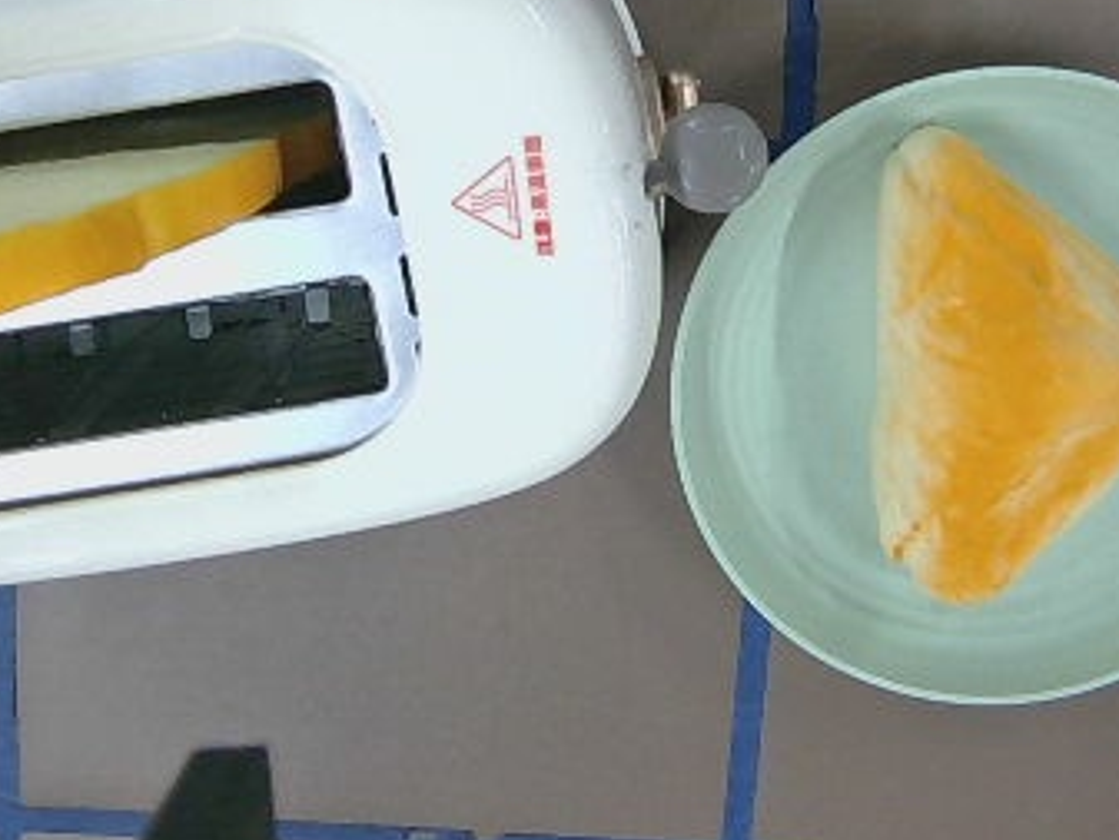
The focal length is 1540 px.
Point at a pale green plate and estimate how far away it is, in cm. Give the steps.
Pixel: (778, 336)
Edges: (1002, 71), (1002, 702)
Size in pixels = 702 − 71 = 631 px
Actual size ≈ 19.7 cm
Depth = focal length × actual size ÷ size in pixels = 1540 × 19.7 ÷ 631 = 48.1 cm
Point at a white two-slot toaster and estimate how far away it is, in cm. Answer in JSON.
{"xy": [406, 343], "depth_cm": 32.7}
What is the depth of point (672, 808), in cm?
51.6
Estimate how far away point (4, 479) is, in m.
0.332
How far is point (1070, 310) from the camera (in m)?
0.441
